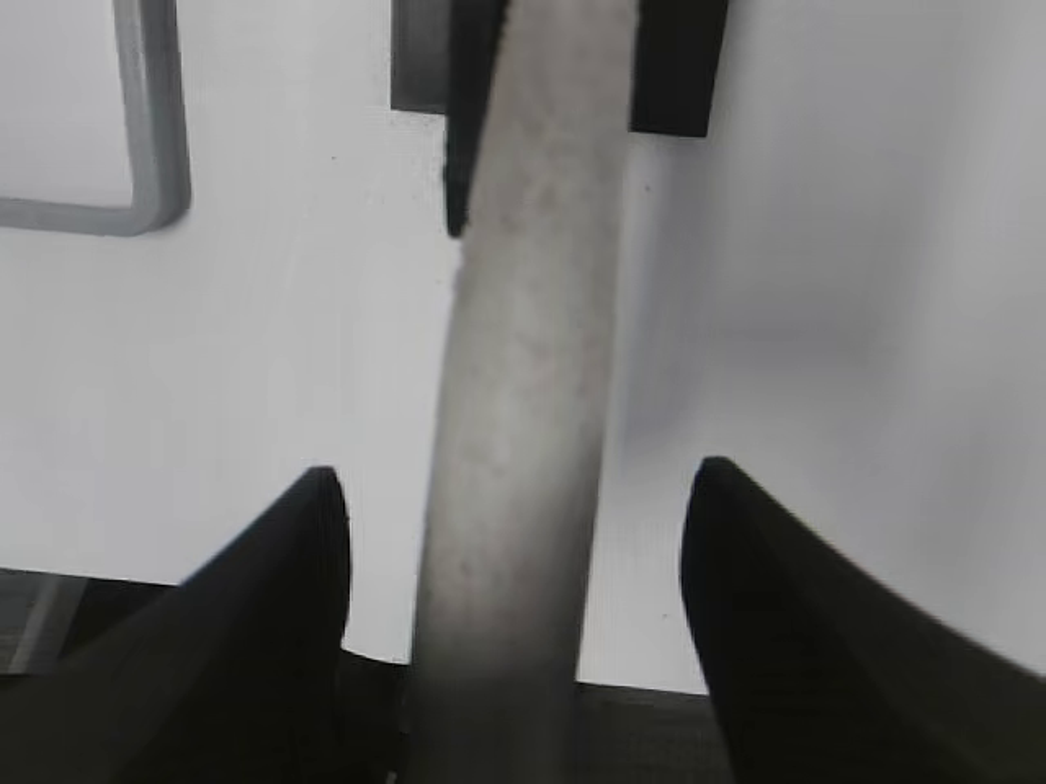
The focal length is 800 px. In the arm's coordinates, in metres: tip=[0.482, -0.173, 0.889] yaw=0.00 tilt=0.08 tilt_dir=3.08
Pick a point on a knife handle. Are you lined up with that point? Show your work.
Knife handle: pixel (523, 376)
Where the gripper would land: (518, 530)
Offset right in the picture ≈ 0.002 m
Offset up in the picture ≈ 0.041 m
Picture right, in the arm's axes = (cos(yaw), sin(yaw)) = (cos(0.00), sin(0.00)) = (1.000, 0.000)
Picture up, in the arm's axes = (-sin(yaw), cos(yaw)) = (0.000, 1.000)
Move = offset right * picture right + offset up * picture up = 0.002 * (1.000, 0.000) + 0.041 * (0.000, 1.000) = (0.002, 0.041) m
New position = tip + move = (0.482, -0.173) + (0.002, 0.041) = (0.484, -0.132) m
Distance to move = sqrt(0.002^2 + 0.041^2) = 0.041 m
Lined up (within 0.02 m)? 0.041 >= 0.02, so no
